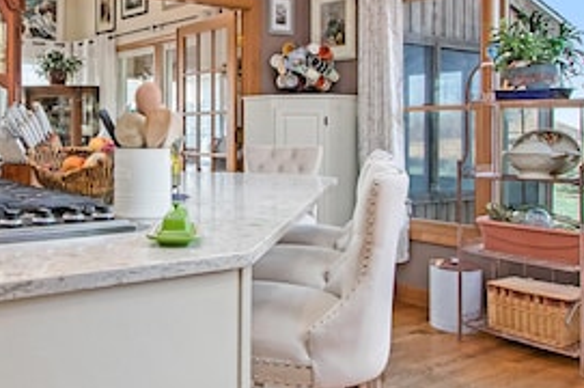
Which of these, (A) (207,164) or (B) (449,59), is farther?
(A) (207,164)

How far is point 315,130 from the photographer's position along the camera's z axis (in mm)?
4607

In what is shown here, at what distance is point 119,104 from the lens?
23.1 feet

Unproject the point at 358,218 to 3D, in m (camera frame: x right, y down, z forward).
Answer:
(0.15, 0.05, 1.63)

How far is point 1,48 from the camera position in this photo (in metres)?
3.67

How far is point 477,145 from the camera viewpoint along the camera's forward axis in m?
4.38

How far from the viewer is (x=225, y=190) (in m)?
2.53

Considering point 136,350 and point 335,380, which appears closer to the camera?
point 136,350

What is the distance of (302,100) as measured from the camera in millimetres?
4631

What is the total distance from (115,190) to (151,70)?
5.07 m

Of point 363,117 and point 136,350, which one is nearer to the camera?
point 136,350

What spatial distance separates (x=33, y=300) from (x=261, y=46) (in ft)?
13.4

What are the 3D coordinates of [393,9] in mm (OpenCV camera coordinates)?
(635, -1209, 4428)

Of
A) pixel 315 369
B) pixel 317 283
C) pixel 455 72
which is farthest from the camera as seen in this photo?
pixel 455 72

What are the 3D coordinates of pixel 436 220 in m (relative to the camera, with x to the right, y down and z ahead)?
(0.92, 0.16, 4.76)

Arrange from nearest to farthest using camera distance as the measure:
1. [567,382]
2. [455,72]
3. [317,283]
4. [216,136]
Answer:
[317,283] < [567,382] < [455,72] < [216,136]

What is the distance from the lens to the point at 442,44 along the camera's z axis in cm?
459

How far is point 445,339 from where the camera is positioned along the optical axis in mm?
3996

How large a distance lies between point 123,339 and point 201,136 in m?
4.67

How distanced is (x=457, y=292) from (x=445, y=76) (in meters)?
1.44

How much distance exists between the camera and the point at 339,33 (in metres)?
4.87

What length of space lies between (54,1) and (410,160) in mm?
4729

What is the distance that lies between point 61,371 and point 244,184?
1747mm
